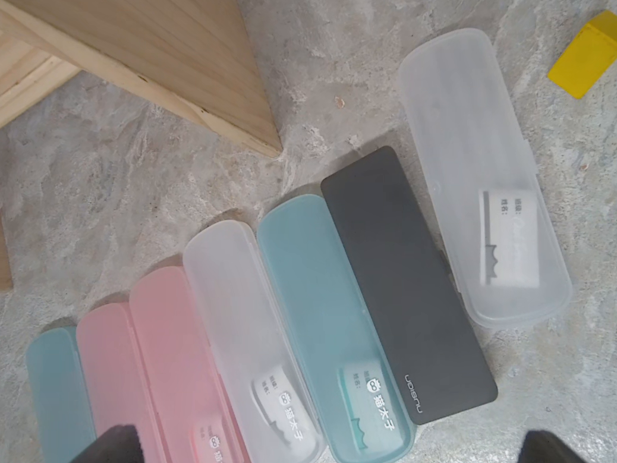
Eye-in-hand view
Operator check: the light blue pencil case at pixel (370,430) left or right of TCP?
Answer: right
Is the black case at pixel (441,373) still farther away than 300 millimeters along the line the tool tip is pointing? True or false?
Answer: False
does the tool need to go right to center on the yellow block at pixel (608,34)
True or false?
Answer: True
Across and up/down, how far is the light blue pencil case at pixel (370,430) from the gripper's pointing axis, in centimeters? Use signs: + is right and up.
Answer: [3, -20]
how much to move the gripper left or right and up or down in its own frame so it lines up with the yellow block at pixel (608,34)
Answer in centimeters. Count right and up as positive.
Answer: [19, 7]
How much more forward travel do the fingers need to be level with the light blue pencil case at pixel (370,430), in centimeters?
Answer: 16
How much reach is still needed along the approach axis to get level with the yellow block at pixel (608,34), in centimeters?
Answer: 24
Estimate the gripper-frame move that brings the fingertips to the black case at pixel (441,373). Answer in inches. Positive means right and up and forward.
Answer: [3, -6, 6]
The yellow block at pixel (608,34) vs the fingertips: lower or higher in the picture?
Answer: Higher
